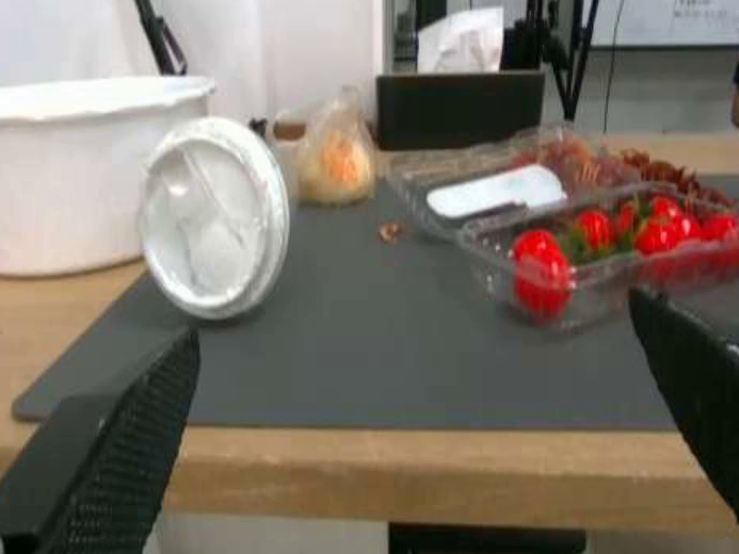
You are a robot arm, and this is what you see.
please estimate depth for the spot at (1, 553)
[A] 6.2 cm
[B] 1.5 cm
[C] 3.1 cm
[A]

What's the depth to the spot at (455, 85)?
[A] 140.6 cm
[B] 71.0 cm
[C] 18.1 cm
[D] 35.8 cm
[B]

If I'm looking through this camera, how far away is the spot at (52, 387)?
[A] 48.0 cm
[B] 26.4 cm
[B]

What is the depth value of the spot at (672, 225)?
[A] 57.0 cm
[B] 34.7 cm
[B]

